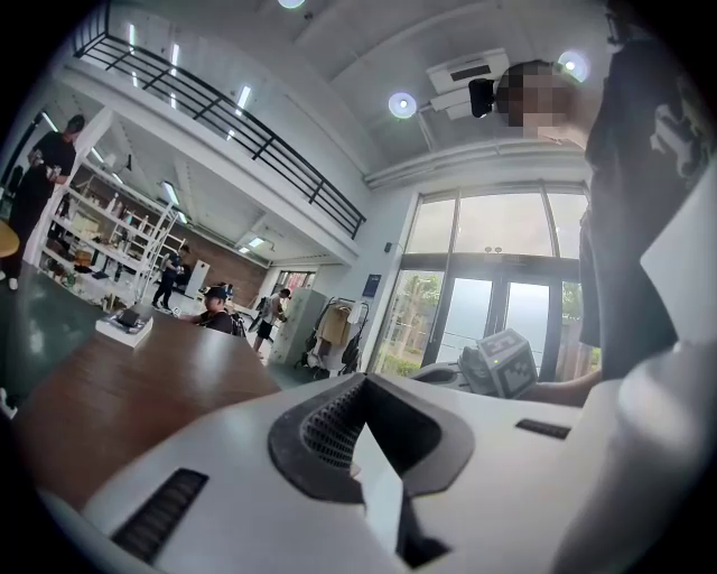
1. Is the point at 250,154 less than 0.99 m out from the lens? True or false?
false
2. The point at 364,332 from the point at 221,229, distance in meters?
5.78 m
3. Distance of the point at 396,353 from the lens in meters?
2.74 m
